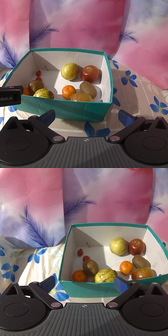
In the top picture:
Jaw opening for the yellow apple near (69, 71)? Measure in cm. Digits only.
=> 6.0
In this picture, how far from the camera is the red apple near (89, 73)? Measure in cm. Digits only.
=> 33.0
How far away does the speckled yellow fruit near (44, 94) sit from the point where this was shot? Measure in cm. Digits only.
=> 24.6
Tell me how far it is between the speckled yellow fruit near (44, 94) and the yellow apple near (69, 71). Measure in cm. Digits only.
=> 12.3
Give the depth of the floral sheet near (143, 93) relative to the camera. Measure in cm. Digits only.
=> 35.1
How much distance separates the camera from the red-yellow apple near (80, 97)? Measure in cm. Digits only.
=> 24.3
